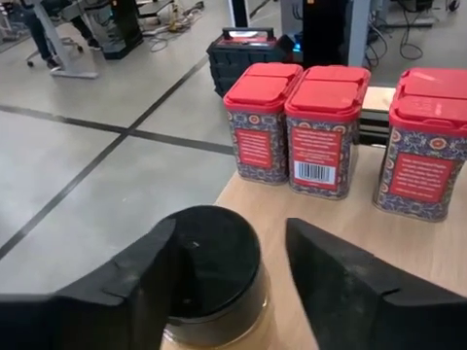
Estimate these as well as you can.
Taken left-right from the claw, the black lid seen at x=216, y=233 is located 0.6 centimeters to the left.
